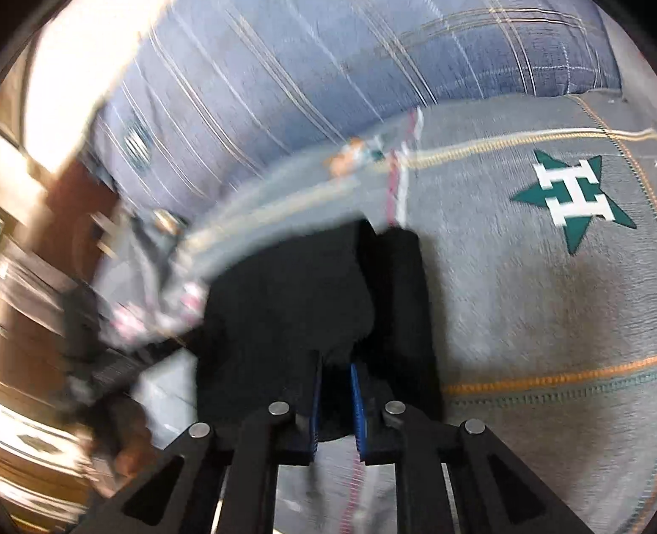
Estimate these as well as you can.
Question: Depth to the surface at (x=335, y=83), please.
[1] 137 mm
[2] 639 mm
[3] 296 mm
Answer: [3] 296 mm

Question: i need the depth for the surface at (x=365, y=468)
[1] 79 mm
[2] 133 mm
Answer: [2] 133 mm

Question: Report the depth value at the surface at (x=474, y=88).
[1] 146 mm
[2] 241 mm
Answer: [2] 241 mm

